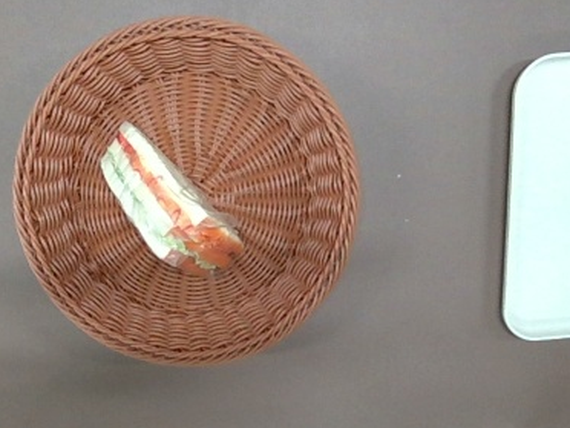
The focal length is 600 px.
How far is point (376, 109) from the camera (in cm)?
53.9
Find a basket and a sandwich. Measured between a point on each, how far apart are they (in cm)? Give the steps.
Basket: pixel (298, 115), depth ~ 51.1 cm
Sandwich: pixel (170, 201), depth ~ 45.9 cm
Offset in the image plane ~ 13.4 cm
Depth offset = 51.1 - 45.9 = 5.2 cm
Distance = sqrt(offset in the image plane**2 + depth offset**2) = sqrt(13.4**2 + 5.2**2) = 14.4 cm
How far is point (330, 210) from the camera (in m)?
0.520
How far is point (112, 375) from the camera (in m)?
0.604
